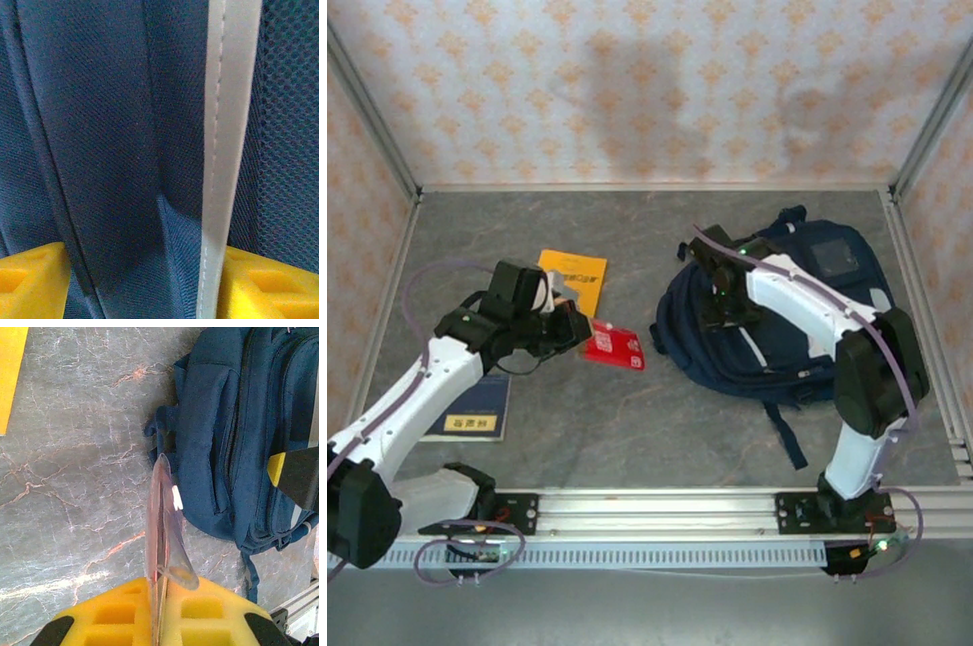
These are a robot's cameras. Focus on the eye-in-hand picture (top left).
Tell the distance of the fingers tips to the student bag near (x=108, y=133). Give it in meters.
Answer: Around 0.046 metres to the student bag near (x=108, y=133).
